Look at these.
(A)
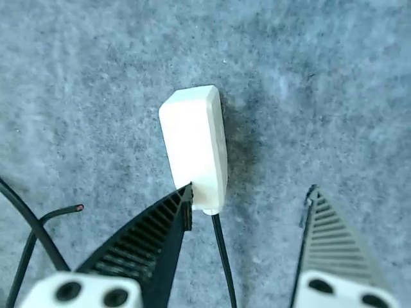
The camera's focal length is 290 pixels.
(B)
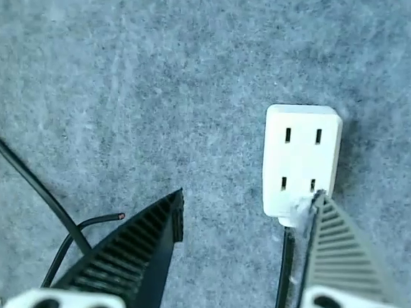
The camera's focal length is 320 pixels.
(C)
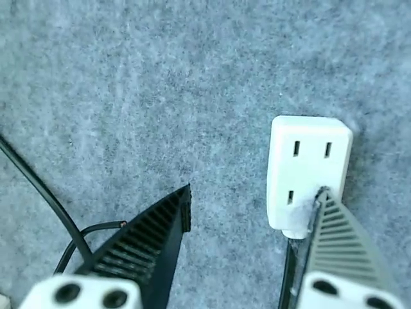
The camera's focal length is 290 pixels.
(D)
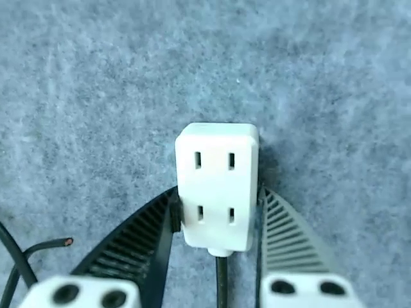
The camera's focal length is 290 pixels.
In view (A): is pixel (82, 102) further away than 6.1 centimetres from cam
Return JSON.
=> {"estimate": true}
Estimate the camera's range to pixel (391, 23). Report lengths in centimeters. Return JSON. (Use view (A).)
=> {"estimate_cm": 11.2}
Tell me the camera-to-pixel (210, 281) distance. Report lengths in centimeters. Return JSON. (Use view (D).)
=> {"estimate_cm": 14.5}
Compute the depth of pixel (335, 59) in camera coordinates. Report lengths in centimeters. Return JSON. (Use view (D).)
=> {"estimate_cm": 10.2}
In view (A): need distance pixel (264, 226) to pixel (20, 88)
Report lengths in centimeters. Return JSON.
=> {"estimate_cm": 14.2}
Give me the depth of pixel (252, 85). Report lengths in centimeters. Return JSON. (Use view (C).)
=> {"estimate_cm": 13.1}
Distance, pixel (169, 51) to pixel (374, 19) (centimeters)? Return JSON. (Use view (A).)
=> {"estimate_cm": 8.3}
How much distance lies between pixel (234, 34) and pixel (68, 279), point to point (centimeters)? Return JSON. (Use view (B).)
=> {"estimate_cm": 11.7}
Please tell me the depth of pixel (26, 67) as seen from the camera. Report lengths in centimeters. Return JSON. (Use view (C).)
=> {"estimate_cm": 15.1}
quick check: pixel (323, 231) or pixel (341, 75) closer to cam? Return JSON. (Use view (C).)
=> {"estimate": "pixel (323, 231)"}
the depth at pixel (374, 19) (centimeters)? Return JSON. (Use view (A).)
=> {"estimate_cm": 11.2}
